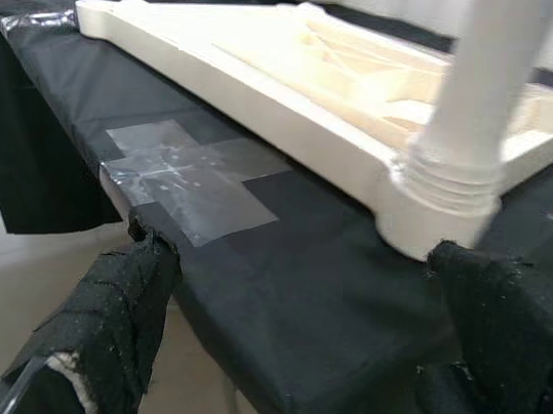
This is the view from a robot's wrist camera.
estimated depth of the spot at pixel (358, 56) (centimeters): 48.2
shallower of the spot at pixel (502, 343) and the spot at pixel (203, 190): spot at pixel (502, 343)
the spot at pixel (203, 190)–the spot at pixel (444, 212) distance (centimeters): 13.3
